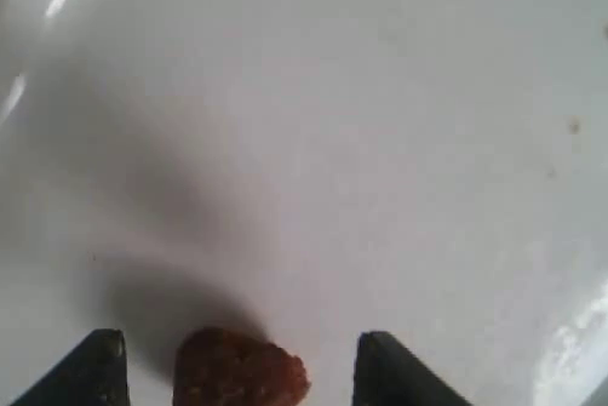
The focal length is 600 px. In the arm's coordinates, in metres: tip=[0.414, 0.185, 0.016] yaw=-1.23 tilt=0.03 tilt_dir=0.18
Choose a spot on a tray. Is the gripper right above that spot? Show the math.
Tray: at (339, 123)
Spot straight below the gripper: (244, 303)
Offset right in the picture ≈ 0.021 m
Offset up in the picture ≈ 0.045 m
Picture right, in the arm's axes = (cos(yaw), sin(yaw)) = (cos(-1.23), sin(-1.23)) = (0.334, -0.942)
Picture up, in the arm's axes = (-sin(yaw), cos(yaw)) = (0.942, 0.334)
Move = offset right * picture right + offset up * picture up = 0.021 * (0.334, -0.942) + 0.045 * (0.942, 0.334) = (0.049, -0.005) m
New position = tip + move = (0.414, 0.185) + (0.049, -0.005) = (0.463, 0.180) m
Distance to move = sqrt(0.049^2 + (-0.005)^2) = 0.049 m
Lined up (within 0.02 m)? 0.049 >= 0.02, so no
